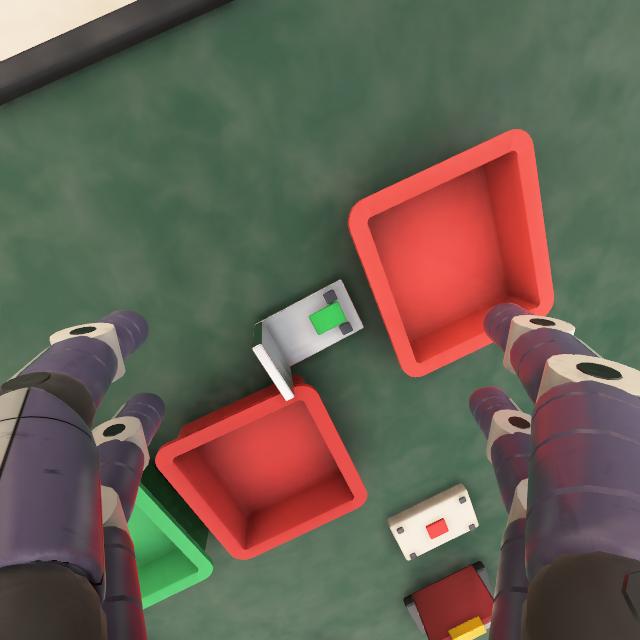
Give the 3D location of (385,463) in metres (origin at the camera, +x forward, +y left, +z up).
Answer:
(0.333, -0.072, -0.157)

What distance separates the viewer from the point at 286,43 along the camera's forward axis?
201 millimetres

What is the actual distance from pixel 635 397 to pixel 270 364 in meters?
0.176

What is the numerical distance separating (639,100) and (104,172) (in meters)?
0.423

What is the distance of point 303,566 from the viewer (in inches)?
14.32

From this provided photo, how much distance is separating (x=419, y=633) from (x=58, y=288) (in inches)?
25.14

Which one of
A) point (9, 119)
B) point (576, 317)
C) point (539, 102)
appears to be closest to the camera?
point (9, 119)

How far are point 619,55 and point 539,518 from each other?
360mm

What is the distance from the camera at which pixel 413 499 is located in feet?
1.177

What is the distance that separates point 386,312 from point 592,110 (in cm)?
24.0

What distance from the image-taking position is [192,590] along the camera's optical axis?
0.346m

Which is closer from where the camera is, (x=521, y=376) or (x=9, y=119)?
(x=521, y=376)

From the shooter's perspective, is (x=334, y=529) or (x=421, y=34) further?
(x=334, y=529)

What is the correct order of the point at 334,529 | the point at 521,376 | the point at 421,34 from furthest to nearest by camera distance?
the point at 334,529
the point at 421,34
the point at 521,376

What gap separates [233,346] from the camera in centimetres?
26.1

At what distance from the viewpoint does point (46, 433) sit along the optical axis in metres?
0.076

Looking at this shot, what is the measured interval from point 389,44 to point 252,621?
608 mm

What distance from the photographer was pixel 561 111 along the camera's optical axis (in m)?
0.245

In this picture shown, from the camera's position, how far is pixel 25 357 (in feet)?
0.774

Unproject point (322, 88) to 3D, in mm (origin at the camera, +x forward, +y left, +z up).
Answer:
(212, -2, 162)

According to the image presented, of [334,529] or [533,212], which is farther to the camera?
[334,529]

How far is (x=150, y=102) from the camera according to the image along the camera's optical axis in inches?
7.83

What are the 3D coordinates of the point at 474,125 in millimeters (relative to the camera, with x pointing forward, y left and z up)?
(237, -121, 152)
